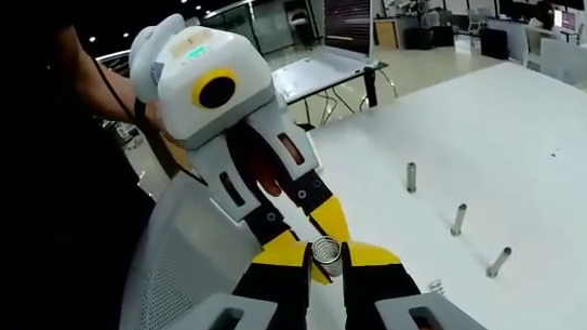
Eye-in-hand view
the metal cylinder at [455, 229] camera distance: 10in.
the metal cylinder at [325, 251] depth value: 5in.
